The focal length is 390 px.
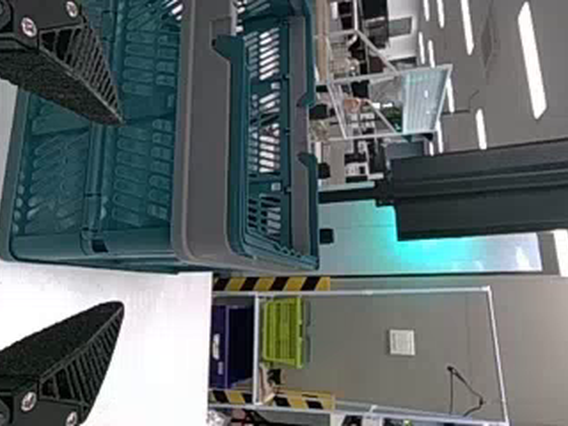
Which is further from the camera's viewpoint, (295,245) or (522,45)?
(522,45)

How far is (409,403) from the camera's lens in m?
2.019

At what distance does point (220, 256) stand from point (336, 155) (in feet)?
13.999

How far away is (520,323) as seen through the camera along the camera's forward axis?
194.3cm

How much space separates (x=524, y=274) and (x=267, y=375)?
143.5 cm

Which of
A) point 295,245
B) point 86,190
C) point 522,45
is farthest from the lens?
point 522,45

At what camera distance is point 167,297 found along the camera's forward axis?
1.863 ft

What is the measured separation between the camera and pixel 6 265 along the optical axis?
334 mm

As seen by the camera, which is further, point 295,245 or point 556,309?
point 556,309

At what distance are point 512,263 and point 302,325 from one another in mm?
1158

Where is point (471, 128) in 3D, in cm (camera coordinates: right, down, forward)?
(271.8, -122.9, 566.4)

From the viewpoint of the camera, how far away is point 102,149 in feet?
1.028

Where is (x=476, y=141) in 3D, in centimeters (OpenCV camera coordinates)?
(278.0, -104.2, 563.5)

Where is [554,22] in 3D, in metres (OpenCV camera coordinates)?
(2.586, -1.828, 3.732)

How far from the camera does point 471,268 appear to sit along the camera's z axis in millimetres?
2115

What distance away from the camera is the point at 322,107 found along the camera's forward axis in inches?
75.23

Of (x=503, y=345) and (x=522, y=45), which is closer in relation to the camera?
(x=503, y=345)

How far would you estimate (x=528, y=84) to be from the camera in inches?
166.34

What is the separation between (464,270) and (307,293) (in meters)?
0.860

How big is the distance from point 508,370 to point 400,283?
2.122 ft

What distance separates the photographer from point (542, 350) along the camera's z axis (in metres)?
1.896

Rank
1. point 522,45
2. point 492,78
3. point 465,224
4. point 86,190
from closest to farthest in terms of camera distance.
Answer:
point 86,190 → point 465,224 → point 522,45 → point 492,78

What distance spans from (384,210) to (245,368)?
3.891ft
